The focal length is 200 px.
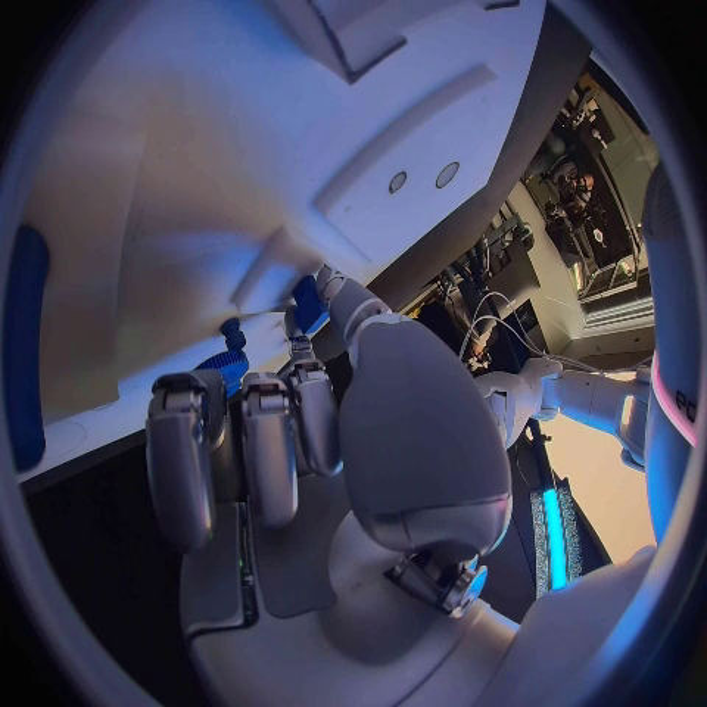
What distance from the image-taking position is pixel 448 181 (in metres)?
0.118

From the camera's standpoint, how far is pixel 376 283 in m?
0.261

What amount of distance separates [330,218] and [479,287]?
0.747m

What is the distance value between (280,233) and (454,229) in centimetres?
28.3

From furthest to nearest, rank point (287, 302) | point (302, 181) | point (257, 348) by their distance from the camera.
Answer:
point (257, 348)
point (287, 302)
point (302, 181)

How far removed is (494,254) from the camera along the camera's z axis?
104.2 centimetres

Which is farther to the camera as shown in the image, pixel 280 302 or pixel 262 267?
pixel 280 302

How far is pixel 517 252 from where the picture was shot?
972mm

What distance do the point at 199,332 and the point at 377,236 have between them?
0.134 metres

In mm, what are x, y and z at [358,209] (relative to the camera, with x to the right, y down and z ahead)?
(6, -62, 97)

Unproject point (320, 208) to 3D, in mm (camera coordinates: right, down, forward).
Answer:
(-14, -57, 87)

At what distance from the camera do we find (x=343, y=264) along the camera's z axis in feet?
0.486

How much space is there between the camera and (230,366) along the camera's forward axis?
0.478ft

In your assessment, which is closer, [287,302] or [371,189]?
[371,189]

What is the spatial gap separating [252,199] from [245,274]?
0.040 meters

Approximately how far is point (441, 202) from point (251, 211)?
0.157 metres

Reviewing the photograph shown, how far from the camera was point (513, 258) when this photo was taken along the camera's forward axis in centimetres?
99.2

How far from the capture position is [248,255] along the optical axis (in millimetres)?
87

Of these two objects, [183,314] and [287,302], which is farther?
[287,302]

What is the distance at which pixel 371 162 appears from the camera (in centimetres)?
7.5

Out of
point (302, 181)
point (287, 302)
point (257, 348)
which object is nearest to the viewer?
point (302, 181)

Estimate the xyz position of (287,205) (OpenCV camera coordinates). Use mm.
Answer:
(-27, -53, 78)
